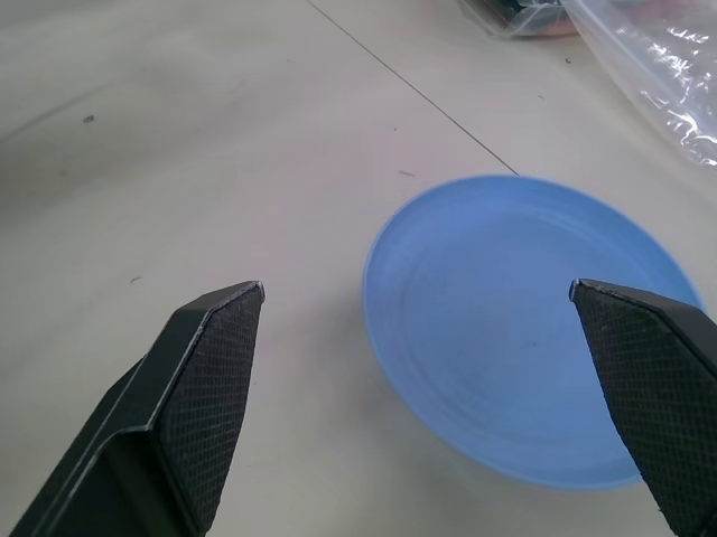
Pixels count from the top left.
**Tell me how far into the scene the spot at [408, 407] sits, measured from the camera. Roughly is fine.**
That's 23 cm.

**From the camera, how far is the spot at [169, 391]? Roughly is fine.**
6 cm, roughly.

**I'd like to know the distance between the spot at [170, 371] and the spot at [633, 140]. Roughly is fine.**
About 43 cm apart.

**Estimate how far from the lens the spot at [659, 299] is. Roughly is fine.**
I'd say 8 cm.

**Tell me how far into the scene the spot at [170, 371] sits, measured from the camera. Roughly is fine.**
Its depth is about 6 cm.

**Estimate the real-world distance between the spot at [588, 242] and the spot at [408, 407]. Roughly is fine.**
17 cm or so.

